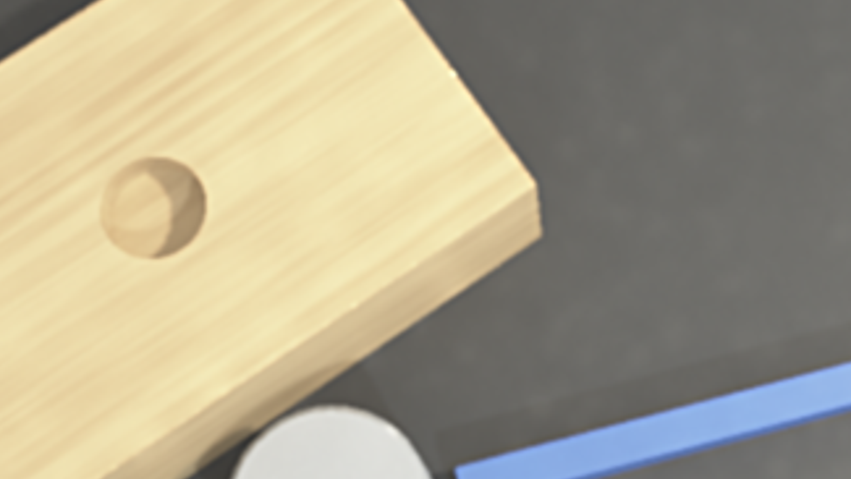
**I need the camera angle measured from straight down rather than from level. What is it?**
16 degrees

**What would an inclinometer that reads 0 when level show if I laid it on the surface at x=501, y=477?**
0 degrees

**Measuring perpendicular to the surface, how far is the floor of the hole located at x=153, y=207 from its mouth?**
1 centimeter

